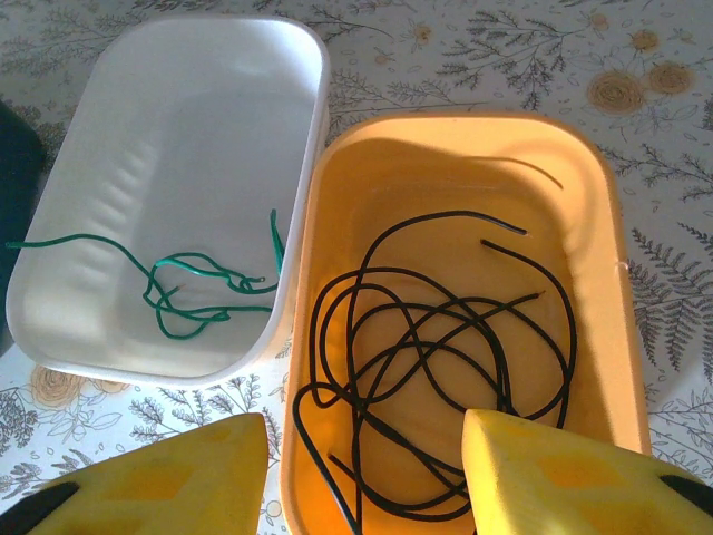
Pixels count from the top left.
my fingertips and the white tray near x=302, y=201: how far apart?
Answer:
16.9 centimeters
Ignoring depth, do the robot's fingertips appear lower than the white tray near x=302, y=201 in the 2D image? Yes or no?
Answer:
Yes
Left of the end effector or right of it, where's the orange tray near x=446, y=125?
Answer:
Right
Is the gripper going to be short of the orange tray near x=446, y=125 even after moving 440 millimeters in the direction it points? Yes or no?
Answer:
No
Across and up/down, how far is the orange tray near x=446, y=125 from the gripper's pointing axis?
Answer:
Right by 5.1 centimeters, up by 3.9 centimeters
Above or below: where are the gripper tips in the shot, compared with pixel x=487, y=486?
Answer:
Above
